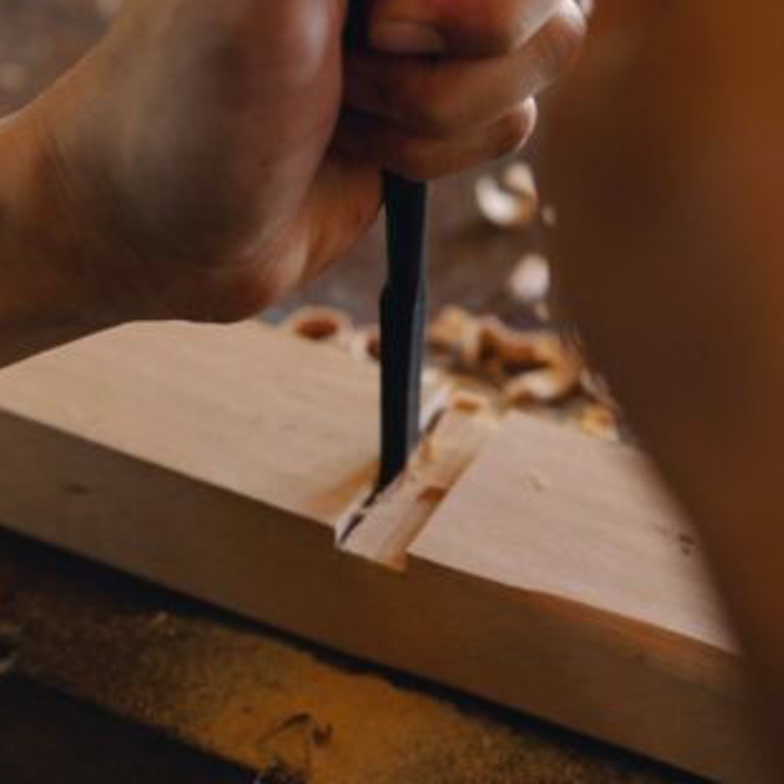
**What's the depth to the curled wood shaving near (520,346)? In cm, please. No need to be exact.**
I'd estimate 90 centimetres.

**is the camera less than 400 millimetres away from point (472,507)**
nope

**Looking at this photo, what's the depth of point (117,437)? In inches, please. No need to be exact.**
It's about 32 inches away.

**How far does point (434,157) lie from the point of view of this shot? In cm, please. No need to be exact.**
Point (434,157) sits about 76 centimetres away.

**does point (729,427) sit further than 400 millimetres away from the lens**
yep

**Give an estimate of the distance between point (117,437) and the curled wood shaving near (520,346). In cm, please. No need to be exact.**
About 15 centimetres, straight-line.

